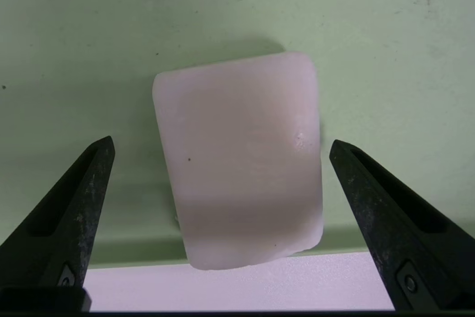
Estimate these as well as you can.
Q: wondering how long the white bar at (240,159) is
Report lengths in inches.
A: 3.2 inches
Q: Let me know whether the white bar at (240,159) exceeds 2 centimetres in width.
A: yes
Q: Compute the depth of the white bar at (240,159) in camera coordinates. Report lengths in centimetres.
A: 10.8 centimetres
